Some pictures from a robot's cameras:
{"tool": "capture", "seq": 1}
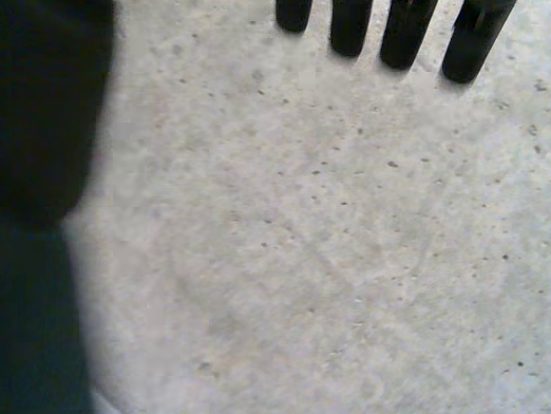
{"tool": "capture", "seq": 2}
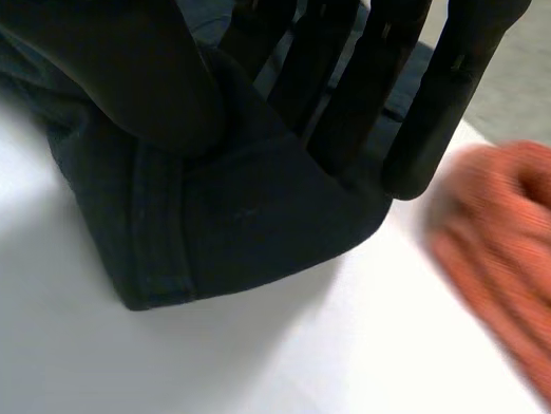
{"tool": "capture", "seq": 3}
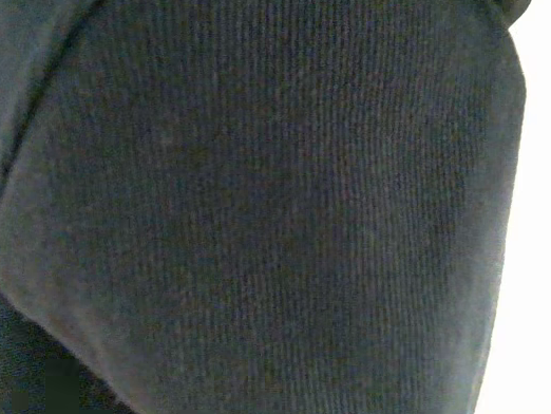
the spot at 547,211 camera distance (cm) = 48.5
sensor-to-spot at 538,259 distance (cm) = 47.7
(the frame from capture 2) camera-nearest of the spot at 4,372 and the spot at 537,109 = spot at 4,372
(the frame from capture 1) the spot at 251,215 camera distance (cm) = 51.1
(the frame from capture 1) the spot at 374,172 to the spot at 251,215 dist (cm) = 16.0
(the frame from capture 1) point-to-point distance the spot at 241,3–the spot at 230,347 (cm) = 42.5
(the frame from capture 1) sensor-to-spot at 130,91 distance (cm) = 50.8
